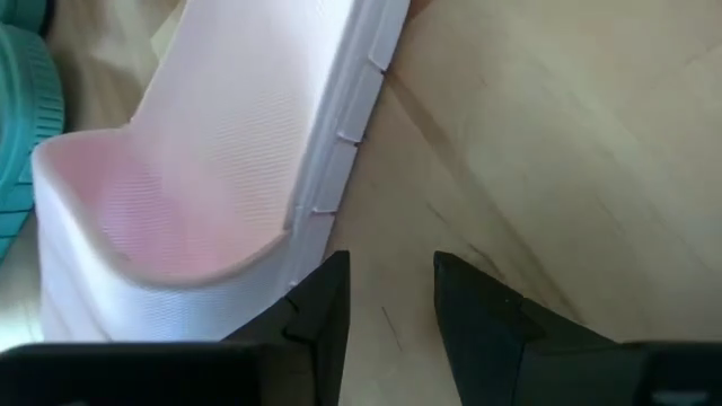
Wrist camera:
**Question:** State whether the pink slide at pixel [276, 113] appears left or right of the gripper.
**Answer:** Looks like left.

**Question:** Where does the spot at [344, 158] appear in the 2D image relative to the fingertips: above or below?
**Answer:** The spot at [344, 158] appears above the fingertips in the 2D image.

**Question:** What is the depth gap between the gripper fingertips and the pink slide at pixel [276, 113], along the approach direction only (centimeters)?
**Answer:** It's 5.0 cm.

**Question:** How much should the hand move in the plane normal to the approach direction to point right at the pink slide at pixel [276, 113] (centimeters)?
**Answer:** You'd move 4.4 cm to the left and 4.1 cm up.

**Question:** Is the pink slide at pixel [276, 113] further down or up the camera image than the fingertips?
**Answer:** In the camera image, the pink slide at pixel [276, 113] appears further up.

